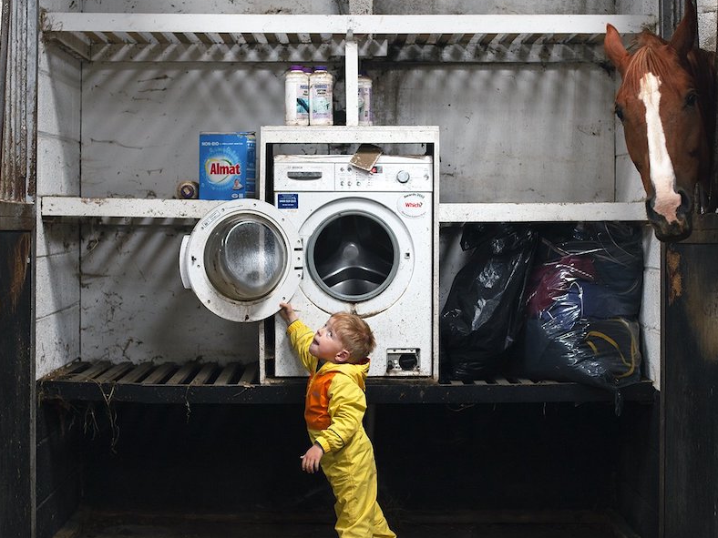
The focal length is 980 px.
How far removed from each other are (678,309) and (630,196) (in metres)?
0.91

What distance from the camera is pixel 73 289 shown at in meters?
4.44

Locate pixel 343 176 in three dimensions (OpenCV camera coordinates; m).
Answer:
(-0.06, -0.36, 3.79)

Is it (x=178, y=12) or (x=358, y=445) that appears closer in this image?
(x=358, y=445)

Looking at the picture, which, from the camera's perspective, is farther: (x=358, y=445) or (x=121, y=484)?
(x=121, y=484)

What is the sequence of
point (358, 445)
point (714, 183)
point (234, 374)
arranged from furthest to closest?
point (234, 374), point (358, 445), point (714, 183)

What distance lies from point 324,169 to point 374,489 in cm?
124

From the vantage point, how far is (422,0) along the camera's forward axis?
4.50 metres

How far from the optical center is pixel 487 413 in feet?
14.7

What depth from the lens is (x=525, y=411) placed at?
447 cm

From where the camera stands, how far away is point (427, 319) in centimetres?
384

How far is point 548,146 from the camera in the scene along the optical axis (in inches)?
180

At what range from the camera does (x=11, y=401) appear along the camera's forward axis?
337 cm

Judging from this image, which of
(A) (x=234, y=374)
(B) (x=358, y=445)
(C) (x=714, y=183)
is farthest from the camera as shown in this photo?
(A) (x=234, y=374)

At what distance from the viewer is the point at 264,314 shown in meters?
3.72

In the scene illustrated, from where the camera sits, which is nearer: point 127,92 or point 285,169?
point 285,169

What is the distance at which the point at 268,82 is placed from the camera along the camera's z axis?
4522mm

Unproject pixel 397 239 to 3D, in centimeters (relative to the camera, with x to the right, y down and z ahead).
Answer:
(15, -11, 382)

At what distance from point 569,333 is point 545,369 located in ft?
0.56

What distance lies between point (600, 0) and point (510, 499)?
7.71 ft

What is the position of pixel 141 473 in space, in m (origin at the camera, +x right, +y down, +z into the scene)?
(-1.00, 0.95, 4.52)

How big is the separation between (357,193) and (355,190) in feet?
0.04

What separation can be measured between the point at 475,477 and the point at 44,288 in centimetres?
209
